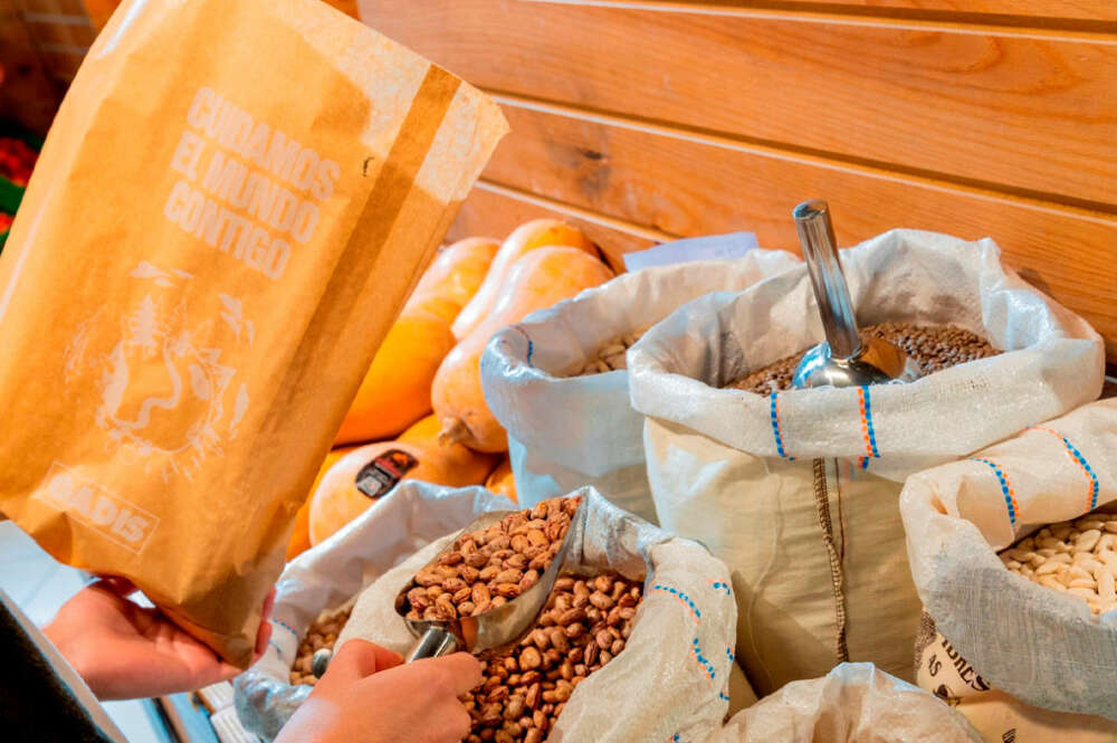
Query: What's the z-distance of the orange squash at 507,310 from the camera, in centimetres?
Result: 127 cm
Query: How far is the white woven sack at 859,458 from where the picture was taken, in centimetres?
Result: 84 cm
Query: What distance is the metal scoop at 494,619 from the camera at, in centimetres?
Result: 86 cm
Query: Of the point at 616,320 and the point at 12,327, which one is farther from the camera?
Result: the point at 616,320
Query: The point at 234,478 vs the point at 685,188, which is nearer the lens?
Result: the point at 234,478
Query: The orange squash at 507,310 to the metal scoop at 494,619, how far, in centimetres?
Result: 46 cm
